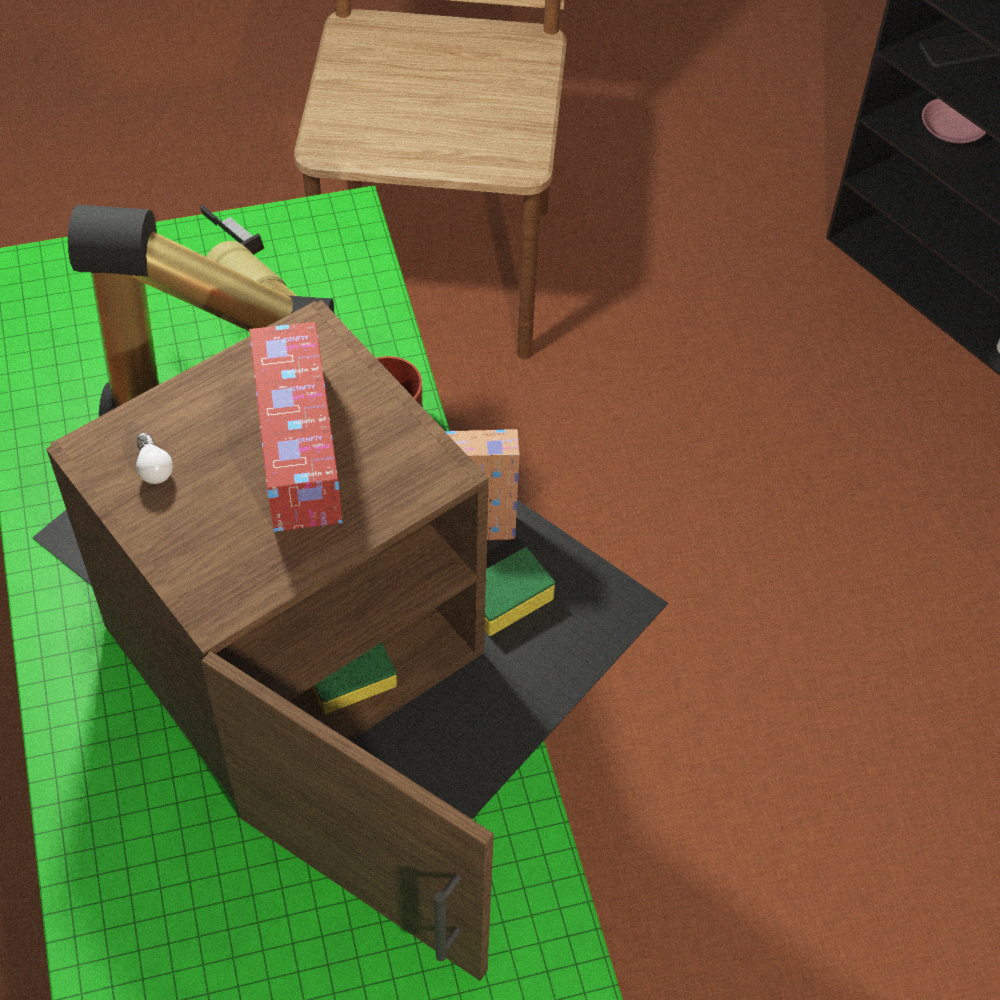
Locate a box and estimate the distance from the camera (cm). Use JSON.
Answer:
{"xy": [295, 427], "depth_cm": 166.8}

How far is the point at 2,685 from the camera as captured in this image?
2.759 metres

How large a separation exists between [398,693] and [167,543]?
1.349 feet

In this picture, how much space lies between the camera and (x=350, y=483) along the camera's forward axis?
172.3 centimetres

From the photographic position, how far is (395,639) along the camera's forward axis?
6.619 ft

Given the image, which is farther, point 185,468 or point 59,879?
point 59,879

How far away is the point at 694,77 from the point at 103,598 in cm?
219.6

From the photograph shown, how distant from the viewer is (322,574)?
1659 millimetres

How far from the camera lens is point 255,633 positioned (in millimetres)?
1818

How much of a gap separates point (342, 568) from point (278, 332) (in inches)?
10.36

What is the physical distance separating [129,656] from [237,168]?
171.2cm

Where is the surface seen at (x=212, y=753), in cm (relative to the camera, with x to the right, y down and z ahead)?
(-31.9, 28.1, 185.9)

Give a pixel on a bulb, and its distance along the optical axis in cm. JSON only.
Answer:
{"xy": [152, 461], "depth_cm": 169.1}

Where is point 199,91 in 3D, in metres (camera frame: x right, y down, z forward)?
(-0.645, -0.877, 3.598)

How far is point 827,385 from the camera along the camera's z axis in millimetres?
3165

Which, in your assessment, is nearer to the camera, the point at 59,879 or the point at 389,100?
the point at 59,879

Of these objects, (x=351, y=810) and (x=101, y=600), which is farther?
(x=101, y=600)

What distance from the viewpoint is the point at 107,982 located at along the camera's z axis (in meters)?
1.786

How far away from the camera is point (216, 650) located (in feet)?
5.309
